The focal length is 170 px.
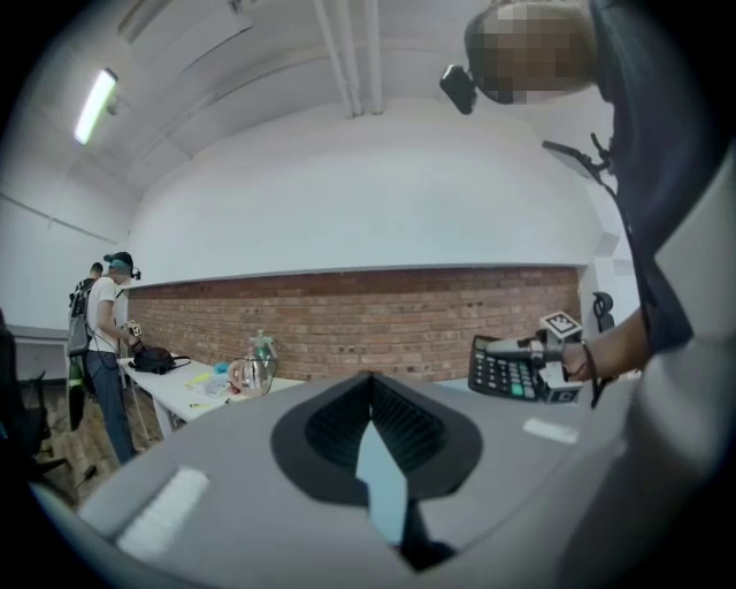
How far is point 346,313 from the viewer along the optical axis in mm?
1005

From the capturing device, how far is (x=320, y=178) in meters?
0.997

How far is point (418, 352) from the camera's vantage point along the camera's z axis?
93.9cm

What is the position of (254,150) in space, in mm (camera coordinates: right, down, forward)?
(-985, -1214, 1115)

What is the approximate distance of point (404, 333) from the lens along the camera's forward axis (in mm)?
963

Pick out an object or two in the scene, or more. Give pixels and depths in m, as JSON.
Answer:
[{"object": "calculator", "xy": [506, 372], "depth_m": 0.256}]

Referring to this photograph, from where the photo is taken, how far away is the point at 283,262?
93.8 cm

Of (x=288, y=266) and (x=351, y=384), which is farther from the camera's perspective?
(x=288, y=266)

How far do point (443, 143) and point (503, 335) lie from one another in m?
1.377

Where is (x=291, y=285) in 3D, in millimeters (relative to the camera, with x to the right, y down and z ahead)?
(-485, -23, 1057)

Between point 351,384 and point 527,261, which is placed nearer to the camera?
point 351,384

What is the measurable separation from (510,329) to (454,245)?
650mm

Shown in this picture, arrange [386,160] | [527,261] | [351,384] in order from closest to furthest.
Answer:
[351,384]
[527,261]
[386,160]

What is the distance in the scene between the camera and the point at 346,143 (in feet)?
3.390

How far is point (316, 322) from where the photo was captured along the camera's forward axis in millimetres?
1012

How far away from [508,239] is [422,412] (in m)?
1.186

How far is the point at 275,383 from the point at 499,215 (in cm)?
168.8

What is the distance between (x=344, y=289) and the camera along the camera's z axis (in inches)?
40.42
